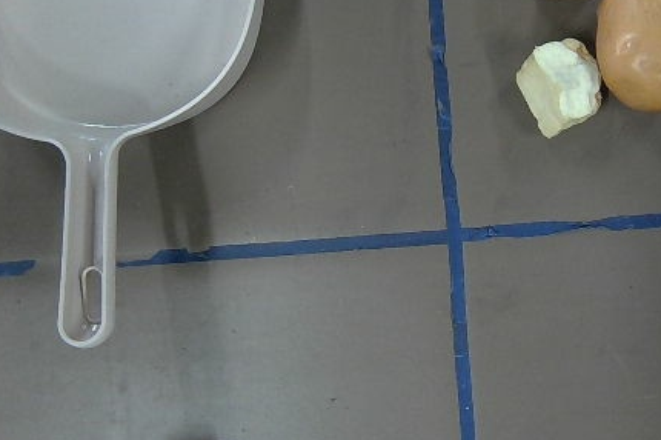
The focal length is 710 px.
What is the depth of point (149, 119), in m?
0.51
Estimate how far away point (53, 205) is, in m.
0.51
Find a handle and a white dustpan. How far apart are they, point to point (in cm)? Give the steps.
Handle: at (85, 319), depth ~ 43.4 cm
White dustpan: at (88, 34), depth ~ 50.9 cm
Difference in the image plane ~ 19.4 cm
Depth difference = 50.9 - 43.4 = 7.5 cm
Straight-line distance = sqrt(difference in the image plane**2 + depth difference**2) = sqrt(19.4**2 + 7.5**2) = 20.8 cm
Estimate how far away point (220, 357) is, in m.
0.51
